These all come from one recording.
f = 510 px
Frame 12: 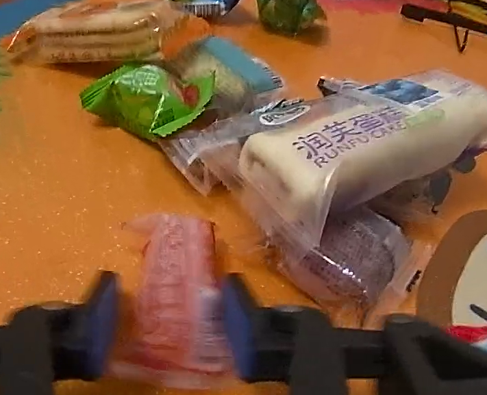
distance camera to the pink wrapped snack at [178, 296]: 152 mm.
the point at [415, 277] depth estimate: 200 mm.
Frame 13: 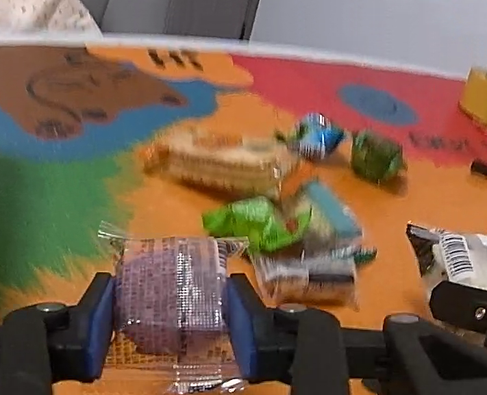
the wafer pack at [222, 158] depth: 310 mm.
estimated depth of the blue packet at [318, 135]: 386 mm.
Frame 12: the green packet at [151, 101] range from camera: 210 mm.
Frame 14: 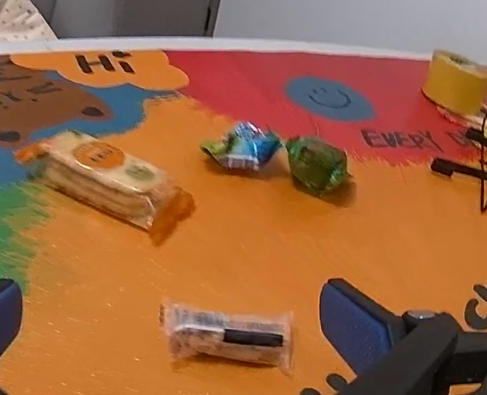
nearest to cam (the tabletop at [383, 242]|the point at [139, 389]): The point at [139, 389].
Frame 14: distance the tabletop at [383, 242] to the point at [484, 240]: 99 mm.
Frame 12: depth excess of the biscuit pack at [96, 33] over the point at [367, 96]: 46 mm.
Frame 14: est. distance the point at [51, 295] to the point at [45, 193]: 81 mm.
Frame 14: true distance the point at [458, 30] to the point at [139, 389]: 1029 mm.
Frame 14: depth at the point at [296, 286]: 289 mm.
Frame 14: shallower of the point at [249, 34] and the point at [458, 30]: The point at [458, 30].
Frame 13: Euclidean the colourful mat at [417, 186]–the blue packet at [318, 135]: 101 mm.
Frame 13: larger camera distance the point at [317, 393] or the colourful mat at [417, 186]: The colourful mat at [417, 186].
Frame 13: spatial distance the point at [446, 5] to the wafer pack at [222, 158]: 1063 mm.
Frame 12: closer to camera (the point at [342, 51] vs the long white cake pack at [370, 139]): The long white cake pack at [370, 139].
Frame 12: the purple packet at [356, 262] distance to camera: 171 mm.
